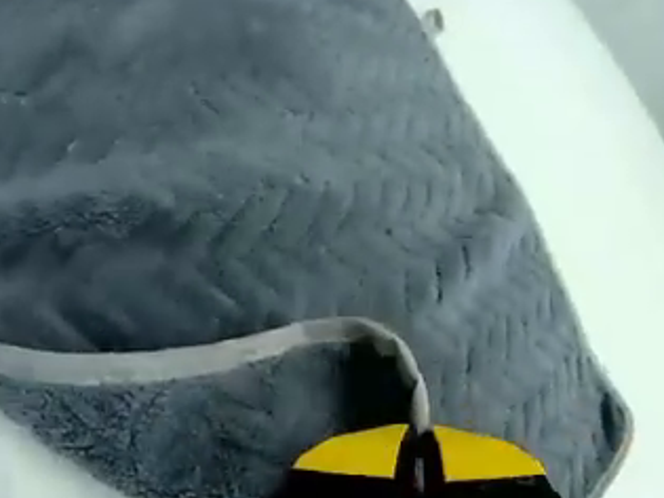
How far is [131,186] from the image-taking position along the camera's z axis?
0.15 meters

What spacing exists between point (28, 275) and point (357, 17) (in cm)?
25.6

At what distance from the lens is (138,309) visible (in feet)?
0.45

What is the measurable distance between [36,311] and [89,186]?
0.05 m

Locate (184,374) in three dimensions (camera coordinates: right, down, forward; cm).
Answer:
(-4.8, 4.0, 13.5)

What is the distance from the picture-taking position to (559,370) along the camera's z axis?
228 mm

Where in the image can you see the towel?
[216, 163]

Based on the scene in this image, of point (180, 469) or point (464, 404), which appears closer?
point (180, 469)

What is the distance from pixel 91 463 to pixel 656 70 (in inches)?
111.47

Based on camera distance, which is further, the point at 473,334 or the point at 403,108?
the point at 403,108

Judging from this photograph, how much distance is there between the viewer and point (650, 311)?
0.35 m

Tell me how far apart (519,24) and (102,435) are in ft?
1.95

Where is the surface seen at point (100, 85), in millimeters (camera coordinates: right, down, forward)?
(-101, -66, 163)

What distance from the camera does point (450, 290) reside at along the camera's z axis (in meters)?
0.21

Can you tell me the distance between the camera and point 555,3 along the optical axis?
0.71m

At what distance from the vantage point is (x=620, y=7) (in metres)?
1.94

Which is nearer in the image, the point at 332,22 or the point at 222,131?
the point at 222,131

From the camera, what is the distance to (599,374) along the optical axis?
9.74 inches
